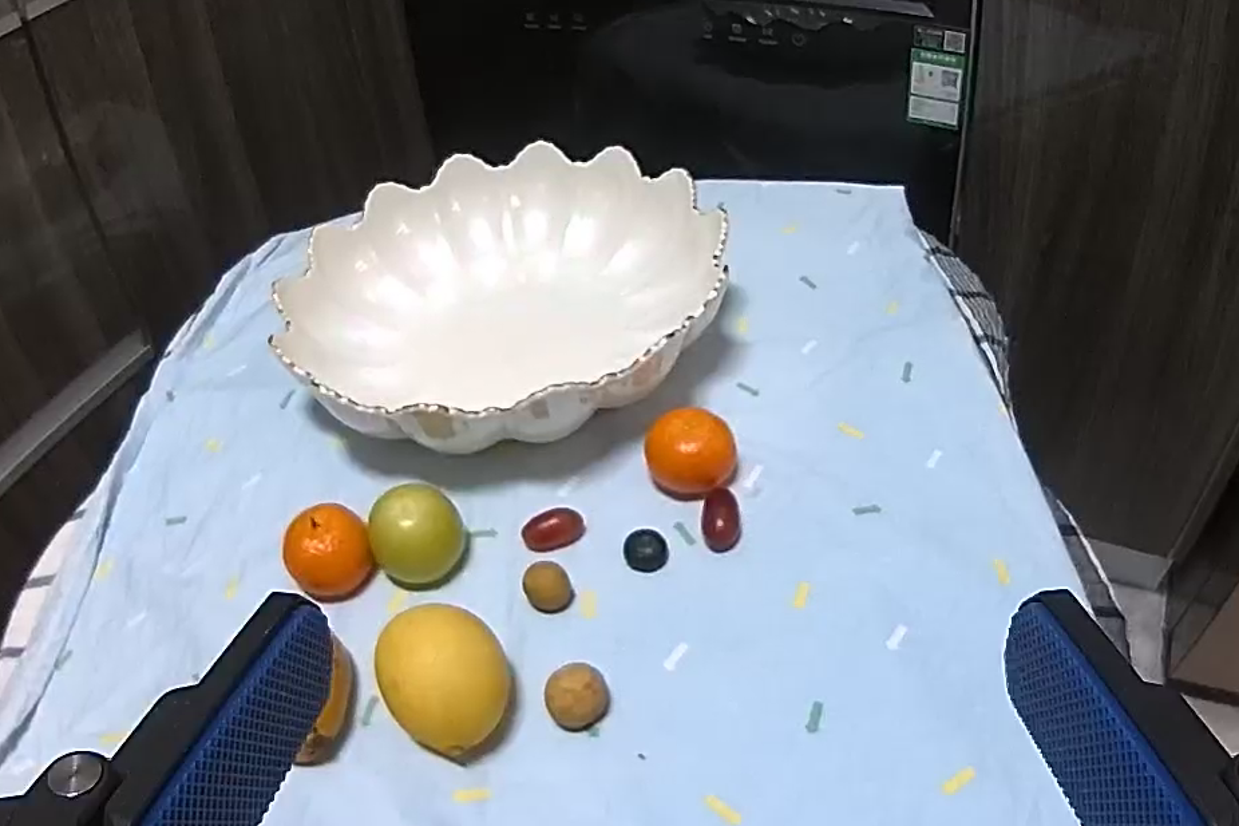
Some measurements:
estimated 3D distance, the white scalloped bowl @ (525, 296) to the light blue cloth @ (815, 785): 38 cm
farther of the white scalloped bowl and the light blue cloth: The white scalloped bowl
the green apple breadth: 5 cm
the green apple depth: 36 cm
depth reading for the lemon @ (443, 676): 29 cm
